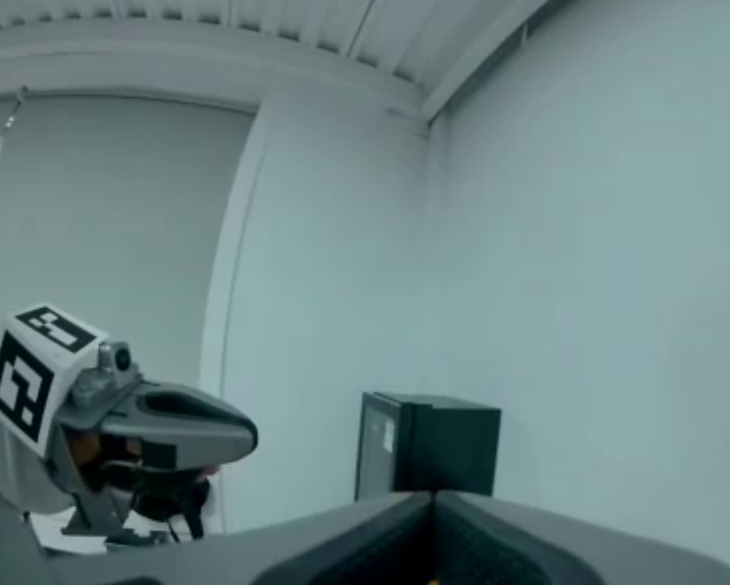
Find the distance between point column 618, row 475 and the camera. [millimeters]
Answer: 405
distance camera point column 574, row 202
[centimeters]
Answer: 67.8
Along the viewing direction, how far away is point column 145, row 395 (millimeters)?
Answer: 204
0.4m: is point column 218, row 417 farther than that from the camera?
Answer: Nope
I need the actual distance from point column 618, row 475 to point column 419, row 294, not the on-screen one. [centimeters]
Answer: 94.8
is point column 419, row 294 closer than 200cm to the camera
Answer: Yep
